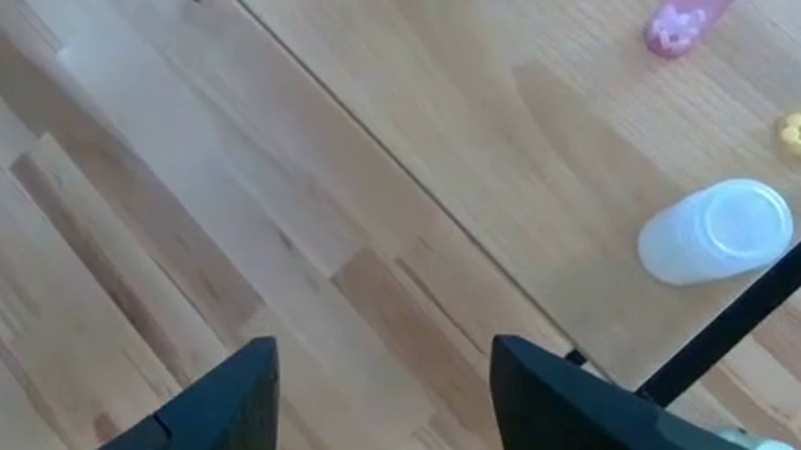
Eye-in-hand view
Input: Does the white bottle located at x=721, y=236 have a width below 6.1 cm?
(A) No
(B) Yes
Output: (B)
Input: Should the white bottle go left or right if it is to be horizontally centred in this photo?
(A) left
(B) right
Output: (A)
